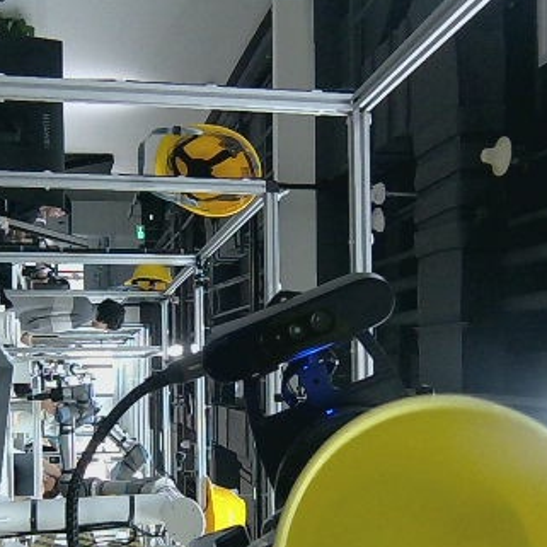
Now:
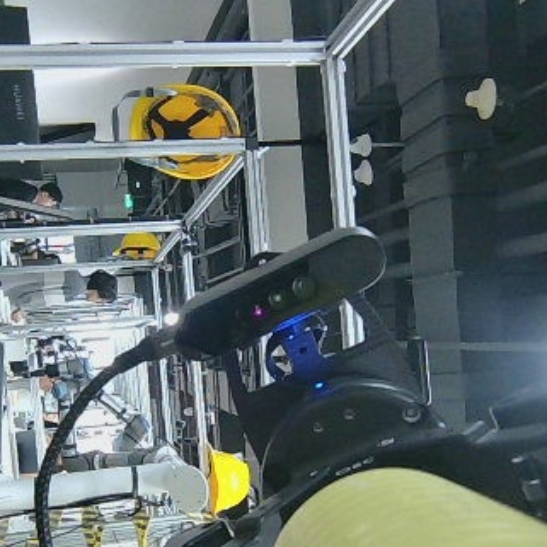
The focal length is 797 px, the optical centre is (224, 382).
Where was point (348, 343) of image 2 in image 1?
moved
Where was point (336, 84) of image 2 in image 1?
[361, 135]
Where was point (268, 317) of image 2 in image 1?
moved
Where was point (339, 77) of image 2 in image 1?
[365, 129]
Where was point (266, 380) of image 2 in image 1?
moved
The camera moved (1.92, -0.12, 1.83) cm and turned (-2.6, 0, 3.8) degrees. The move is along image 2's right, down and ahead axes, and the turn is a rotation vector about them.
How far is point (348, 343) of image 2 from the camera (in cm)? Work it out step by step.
Same point in image 1: it moved, so can't triangulate
Depth ≈ 33.0 cm
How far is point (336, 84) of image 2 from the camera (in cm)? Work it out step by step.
Same point in image 1: (361, 135)
Lens distortion: small
Without the rotation = (361, 135) rotated by (2.6, 0, -3.8) degrees = (345, 86)
Shift in x = 345 - 336 = 9 px, too small to triangulate
Depth ≈ 134.1 cm
